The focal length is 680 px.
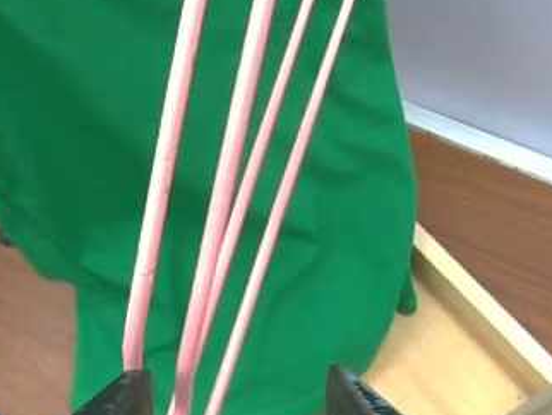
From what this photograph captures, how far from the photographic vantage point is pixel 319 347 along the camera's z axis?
1.606ft

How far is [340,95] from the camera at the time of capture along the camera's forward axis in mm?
458

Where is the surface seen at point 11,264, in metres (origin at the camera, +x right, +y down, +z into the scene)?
(-0.243, 0.052, 0.606)

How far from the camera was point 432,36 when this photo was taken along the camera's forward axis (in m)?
0.607

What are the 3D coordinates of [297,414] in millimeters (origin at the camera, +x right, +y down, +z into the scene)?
(16, 150, 479)

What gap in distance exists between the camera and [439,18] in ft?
1.926

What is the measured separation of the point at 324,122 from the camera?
0.465m

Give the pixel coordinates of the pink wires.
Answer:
(222,204)

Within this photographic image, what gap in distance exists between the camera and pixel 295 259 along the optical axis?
491 millimetres

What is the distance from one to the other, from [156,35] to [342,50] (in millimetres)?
127

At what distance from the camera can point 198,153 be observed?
0.410 meters

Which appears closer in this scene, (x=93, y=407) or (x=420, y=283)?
(x=93, y=407)

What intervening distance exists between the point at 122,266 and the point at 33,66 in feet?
0.583

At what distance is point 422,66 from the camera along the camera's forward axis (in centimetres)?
64.3

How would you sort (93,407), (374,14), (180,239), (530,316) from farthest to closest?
(530,316)
(180,239)
(374,14)
(93,407)

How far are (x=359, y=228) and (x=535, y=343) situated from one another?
0.157 metres

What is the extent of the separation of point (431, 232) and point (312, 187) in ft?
0.538

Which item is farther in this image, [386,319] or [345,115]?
[386,319]
